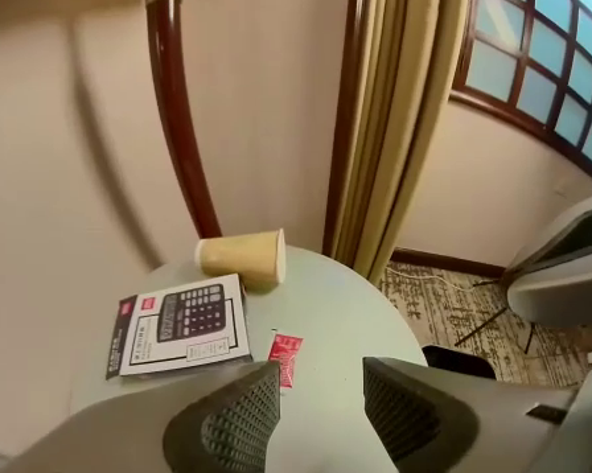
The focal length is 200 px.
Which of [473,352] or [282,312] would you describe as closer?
[282,312]

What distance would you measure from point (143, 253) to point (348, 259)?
0.861m

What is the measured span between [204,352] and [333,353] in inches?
6.01

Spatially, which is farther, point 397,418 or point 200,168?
point 200,168

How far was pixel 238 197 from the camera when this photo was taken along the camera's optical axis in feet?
2.652

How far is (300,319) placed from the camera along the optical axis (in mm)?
262

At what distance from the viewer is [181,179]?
417 millimetres

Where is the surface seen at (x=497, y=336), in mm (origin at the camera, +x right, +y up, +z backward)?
(1050, -500, -662)

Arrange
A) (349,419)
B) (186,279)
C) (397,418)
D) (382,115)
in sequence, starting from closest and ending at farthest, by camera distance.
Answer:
(397,418) → (349,419) → (186,279) → (382,115)

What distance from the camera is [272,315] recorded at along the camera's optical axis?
0.266 metres

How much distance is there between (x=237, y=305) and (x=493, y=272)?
155.7cm

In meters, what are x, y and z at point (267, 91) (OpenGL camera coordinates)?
(-0.093, 0.442, -0.552)

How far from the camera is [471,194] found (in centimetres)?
77.6

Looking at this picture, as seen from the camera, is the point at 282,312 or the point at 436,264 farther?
the point at 436,264

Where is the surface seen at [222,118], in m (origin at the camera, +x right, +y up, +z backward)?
(-0.252, 0.404, -0.629)

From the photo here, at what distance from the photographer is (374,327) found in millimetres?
247

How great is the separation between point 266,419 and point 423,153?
69.9 cm

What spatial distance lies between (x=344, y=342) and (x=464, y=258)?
1.234 metres

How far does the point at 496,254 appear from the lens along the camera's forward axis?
35.10 inches

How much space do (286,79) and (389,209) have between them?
540 mm

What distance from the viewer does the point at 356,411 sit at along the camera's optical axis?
6.41 inches

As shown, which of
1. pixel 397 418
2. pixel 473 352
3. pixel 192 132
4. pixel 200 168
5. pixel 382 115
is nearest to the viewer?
pixel 397 418

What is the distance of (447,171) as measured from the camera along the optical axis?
29.87 inches
